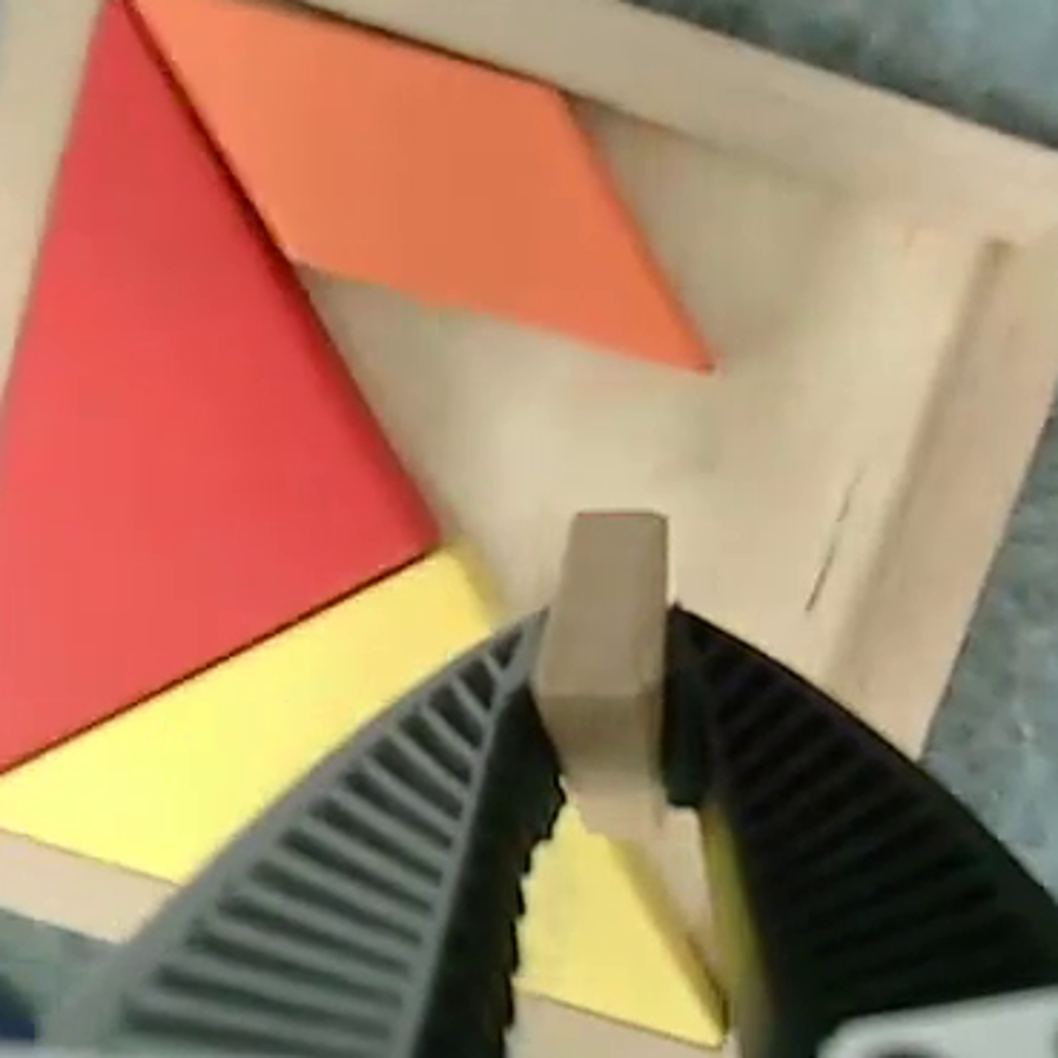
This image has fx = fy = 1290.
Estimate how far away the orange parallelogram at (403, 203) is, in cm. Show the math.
Real span ~ 2.5 cm
Edges: (379, 283), (449, 56)
Span in the image = sqrt((449 - 379)**2 + (283 - 56)**2) = 238 px
Distance = focal length * real span / span in the image = 1290 * 2.5 / 238 = 13.6 cm
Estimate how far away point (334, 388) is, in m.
0.143
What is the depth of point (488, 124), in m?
0.138
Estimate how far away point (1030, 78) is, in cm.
14.5
